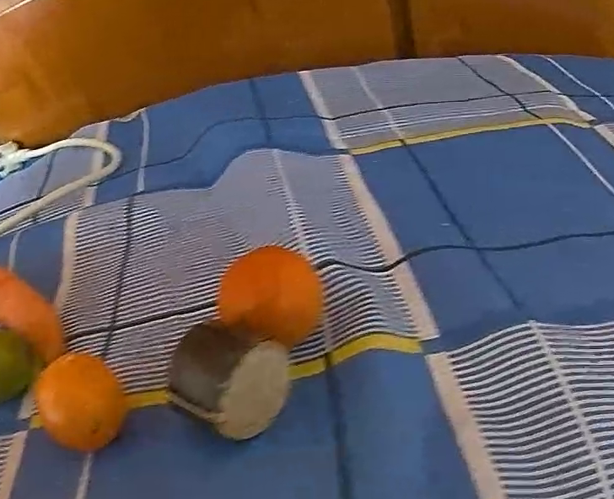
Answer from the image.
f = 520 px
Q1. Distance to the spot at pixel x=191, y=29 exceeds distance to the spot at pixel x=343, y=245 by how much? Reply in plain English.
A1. Along the optical axis, the spot at pixel x=191, y=29 is offset behind the spot at pixel x=343, y=245 by 17.8 centimeters.

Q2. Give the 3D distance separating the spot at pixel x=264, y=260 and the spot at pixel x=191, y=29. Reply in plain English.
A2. Taking depth into account, the spot at pixel x=264, y=260 and the spot at pixel x=191, y=29 are 31.2 centimeters apart.

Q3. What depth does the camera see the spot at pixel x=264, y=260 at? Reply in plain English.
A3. The spot at pixel x=264, y=260 lies at roughly 18.7 centimeters from the camera.

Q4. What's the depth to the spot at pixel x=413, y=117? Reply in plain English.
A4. The spot at pixel x=413, y=117 sits 33.2 centimeters from the camera.

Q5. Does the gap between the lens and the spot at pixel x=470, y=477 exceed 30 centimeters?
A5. No

